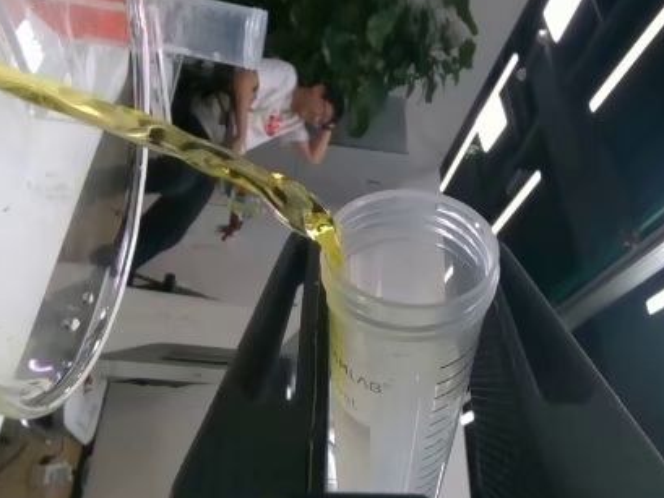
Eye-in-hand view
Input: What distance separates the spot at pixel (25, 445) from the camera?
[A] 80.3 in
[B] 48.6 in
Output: [A]
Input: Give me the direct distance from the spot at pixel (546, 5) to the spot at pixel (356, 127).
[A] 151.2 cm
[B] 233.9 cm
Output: [A]
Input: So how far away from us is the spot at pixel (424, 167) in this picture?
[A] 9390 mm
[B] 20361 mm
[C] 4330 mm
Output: [C]
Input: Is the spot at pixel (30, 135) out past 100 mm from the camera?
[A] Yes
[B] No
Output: [A]
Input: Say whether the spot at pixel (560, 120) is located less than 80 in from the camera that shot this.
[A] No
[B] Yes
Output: [A]
